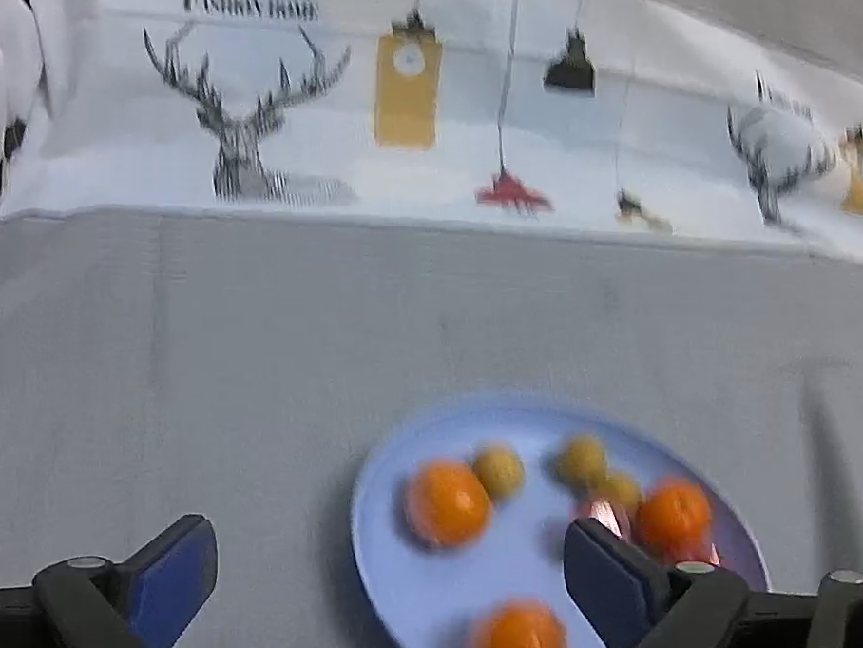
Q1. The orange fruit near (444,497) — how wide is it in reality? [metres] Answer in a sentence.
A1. The estimated width of the orange fruit near (444,497) is 0.037 m.

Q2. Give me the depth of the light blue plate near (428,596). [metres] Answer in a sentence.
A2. From the look of it, the light blue plate near (428,596) is 0.289 m from the camera.

